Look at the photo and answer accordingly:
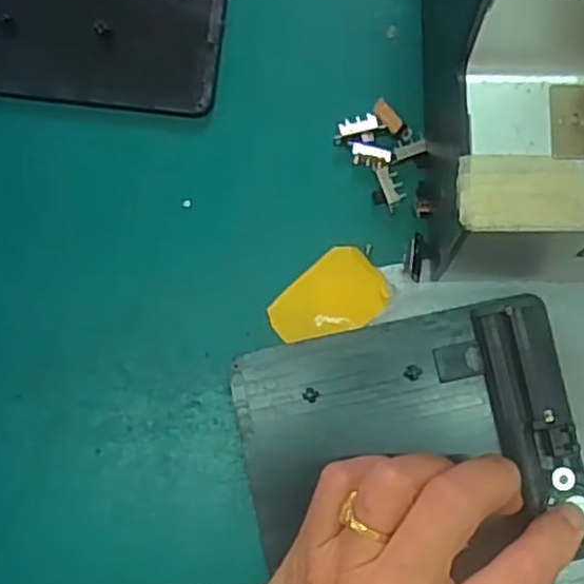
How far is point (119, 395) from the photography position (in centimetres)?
31.1

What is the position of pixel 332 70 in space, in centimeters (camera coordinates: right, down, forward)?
(1.9, -9.6, 33.2)

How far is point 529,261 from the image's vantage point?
305mm

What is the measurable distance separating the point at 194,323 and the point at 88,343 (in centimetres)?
4.4

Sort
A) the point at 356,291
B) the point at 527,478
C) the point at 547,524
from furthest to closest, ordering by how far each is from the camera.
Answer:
the point at 356,291 → the point at 527,478 → the point at 547,524

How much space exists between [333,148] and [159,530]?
17.6 cm

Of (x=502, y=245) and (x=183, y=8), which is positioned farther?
(x=183, y=8)

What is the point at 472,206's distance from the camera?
0.236 m

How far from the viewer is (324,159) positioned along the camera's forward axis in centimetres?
32.5

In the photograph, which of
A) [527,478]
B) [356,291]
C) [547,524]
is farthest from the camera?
[356,291]

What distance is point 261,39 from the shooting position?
33.7cm

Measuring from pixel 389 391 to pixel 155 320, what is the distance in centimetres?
10.3

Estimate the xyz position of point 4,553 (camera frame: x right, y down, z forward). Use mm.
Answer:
(-116, 107, 307)

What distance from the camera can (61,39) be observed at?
0.338 m

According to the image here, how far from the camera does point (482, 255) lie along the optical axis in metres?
0.305

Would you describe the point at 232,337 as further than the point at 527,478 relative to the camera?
Yes

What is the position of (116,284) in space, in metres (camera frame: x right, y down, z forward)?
(-0.072, -0.002, 0.321)

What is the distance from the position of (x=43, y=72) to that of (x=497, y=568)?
0.890 ft

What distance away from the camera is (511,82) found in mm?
243

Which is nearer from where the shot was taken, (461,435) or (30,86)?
(461,435)

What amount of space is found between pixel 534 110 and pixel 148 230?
0.542 feet

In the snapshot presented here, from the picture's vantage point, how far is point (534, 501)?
27.8cm

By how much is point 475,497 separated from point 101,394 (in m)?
0.161
